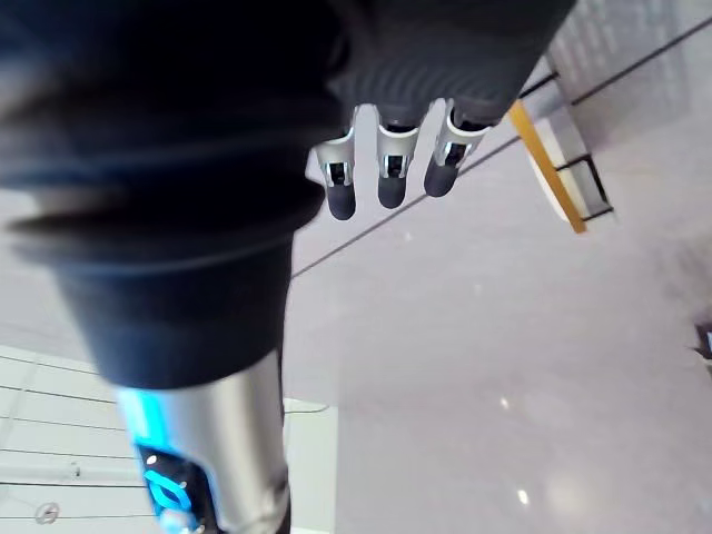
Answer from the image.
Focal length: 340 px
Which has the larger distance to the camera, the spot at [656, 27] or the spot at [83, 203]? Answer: spot at [656, 27]
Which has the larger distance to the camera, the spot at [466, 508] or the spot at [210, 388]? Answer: spot at [466, 508]
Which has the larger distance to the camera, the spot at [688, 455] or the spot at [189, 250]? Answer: spot at [688, 455]
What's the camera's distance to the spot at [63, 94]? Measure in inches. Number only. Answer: 1.9
